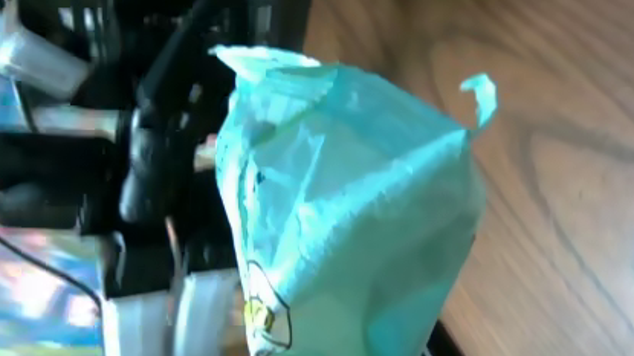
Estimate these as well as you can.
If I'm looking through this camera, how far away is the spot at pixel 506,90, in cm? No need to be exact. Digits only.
29
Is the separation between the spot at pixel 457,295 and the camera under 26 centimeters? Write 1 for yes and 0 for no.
0
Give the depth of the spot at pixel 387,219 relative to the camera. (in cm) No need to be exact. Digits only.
7
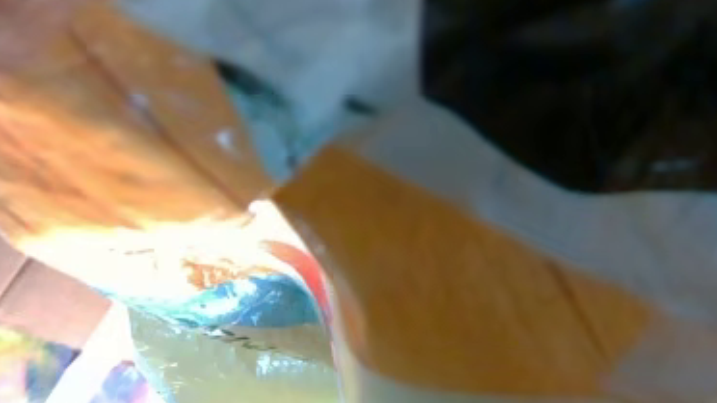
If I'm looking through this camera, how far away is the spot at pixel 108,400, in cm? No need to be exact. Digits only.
92
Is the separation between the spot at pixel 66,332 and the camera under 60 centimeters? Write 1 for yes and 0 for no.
0
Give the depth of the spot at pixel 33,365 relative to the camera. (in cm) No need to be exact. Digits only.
87
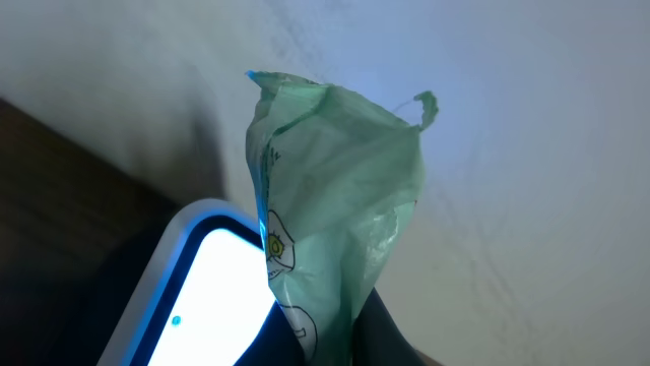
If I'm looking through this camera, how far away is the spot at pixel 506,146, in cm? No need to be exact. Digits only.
19
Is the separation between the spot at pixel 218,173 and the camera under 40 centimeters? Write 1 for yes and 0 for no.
1
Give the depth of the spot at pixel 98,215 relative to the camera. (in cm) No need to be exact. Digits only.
18
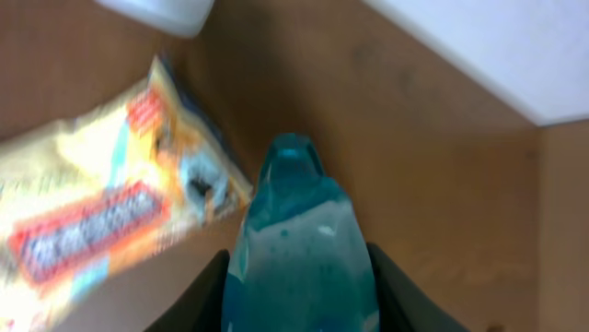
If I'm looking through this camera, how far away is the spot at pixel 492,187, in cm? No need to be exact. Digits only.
54
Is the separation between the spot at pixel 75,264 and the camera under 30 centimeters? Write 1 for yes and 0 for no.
1
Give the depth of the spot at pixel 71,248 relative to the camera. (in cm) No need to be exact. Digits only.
19
